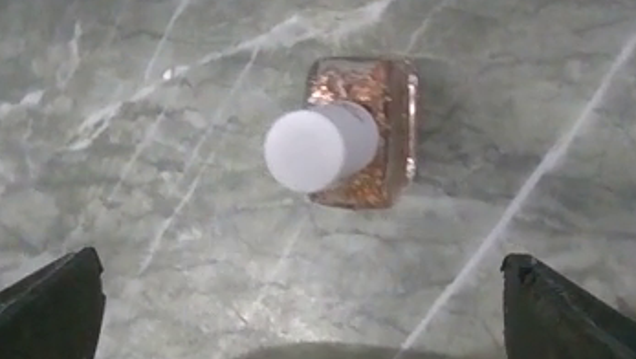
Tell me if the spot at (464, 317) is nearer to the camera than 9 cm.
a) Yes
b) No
b
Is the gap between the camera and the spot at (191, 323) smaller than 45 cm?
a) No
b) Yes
b
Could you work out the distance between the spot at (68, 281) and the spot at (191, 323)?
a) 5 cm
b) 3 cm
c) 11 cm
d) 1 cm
c
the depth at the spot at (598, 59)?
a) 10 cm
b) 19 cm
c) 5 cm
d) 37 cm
b
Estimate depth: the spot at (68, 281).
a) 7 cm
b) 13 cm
b
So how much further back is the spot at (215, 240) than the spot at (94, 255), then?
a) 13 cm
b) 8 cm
b
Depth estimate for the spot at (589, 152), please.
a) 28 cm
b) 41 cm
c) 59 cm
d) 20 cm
d
